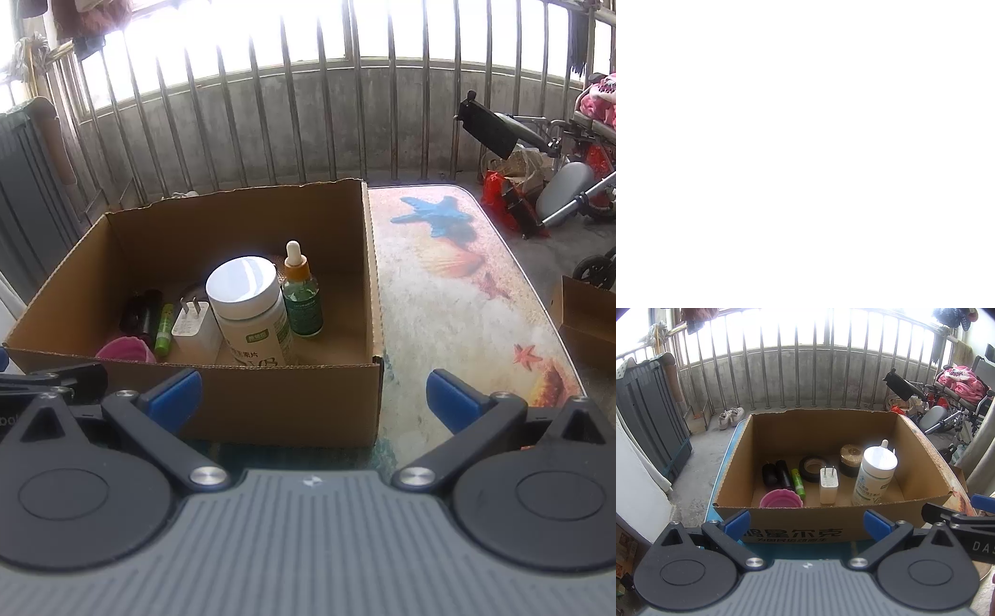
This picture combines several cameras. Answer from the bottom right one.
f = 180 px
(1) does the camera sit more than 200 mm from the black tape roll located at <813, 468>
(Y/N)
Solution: Y.
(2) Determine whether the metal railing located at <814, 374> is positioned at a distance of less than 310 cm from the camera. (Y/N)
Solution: Y.
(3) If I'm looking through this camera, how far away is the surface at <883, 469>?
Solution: 23.4 cm.
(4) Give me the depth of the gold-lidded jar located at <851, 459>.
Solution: 34.7 cm.
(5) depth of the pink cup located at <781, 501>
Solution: 28.6 cm.
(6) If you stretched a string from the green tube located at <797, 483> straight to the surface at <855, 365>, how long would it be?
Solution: 143.6 cm.
